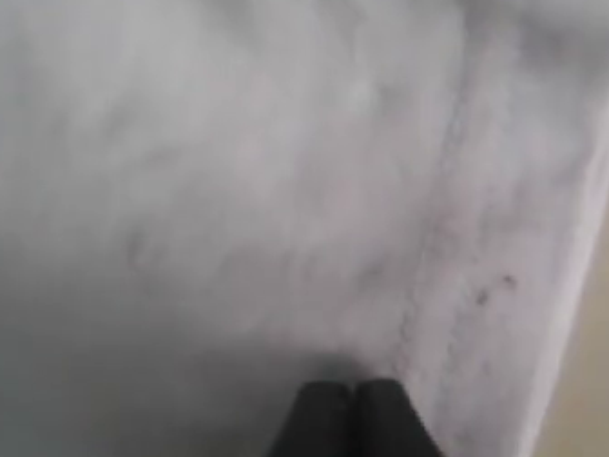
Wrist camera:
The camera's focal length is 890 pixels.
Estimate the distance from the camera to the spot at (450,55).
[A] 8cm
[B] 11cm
B
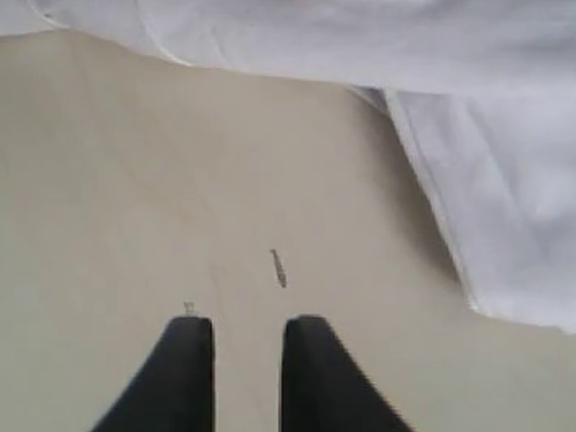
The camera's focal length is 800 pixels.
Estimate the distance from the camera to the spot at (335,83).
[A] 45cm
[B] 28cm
B
